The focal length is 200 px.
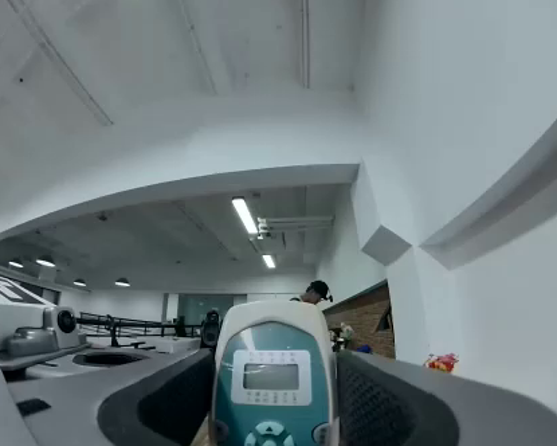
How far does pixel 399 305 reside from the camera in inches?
42.74

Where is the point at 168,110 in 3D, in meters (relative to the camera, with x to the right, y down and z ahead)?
(-1.218, -1.298, 2.012)

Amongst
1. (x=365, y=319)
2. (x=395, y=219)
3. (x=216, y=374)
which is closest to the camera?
(x=216, y=374)

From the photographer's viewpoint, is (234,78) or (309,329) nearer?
(309,329)

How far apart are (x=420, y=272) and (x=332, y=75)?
1.89 metres

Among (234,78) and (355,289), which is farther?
(355,289)

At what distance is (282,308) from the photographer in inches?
3.65

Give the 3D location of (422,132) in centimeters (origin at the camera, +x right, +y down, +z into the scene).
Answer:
(72.1, -47.9, 88.3)

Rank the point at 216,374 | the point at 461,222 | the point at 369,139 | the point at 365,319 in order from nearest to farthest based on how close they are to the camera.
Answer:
1. the point at 216,374
2. the point at 461,222
3. the point at 369,139
4. the point at 365,319

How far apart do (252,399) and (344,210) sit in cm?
294.9

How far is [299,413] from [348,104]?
2.14 metres

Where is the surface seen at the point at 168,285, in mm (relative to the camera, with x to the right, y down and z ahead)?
(-3116, 1696, 5057)

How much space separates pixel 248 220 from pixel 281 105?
7.424 ft

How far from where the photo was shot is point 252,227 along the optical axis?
3.92m

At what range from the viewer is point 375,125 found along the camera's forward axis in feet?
4.78

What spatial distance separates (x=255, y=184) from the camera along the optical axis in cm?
159.3

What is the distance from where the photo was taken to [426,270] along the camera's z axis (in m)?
0.89

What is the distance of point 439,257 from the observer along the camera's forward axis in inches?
35.95

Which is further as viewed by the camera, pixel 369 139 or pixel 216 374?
pixel 369 139

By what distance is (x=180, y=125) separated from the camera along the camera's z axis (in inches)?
72.45

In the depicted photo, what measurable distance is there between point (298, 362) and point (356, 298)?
2.94 m

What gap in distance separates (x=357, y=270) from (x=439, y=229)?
1.53m

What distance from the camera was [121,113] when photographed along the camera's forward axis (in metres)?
2.10
